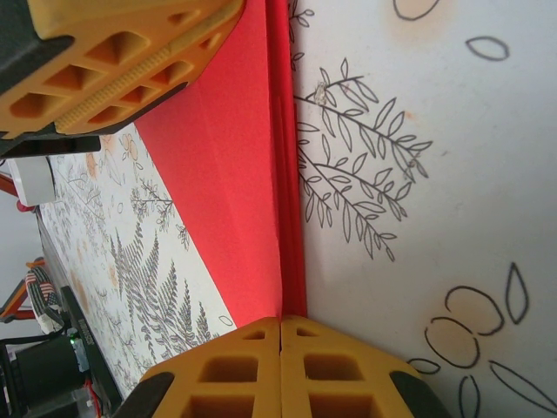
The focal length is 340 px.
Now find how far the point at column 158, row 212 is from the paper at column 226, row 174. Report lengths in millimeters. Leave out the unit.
66
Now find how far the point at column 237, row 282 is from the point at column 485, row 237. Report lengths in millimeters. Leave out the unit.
75
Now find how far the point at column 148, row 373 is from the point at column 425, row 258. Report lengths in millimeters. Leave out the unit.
56
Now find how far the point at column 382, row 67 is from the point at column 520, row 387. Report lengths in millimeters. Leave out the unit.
57
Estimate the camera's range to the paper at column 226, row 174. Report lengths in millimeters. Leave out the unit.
101
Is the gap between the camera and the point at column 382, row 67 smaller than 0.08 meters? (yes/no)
yes
